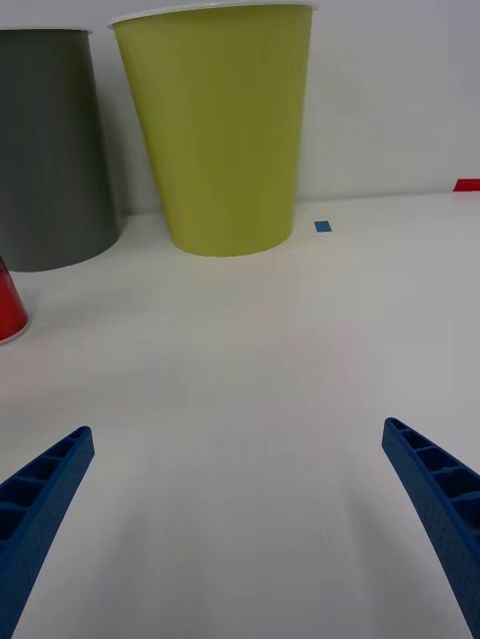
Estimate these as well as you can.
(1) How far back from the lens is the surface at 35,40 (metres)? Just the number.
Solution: 0.350
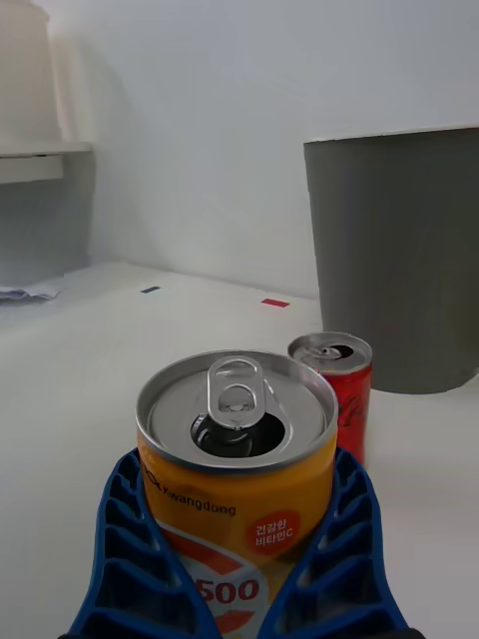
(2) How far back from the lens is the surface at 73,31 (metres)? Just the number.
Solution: 0.777
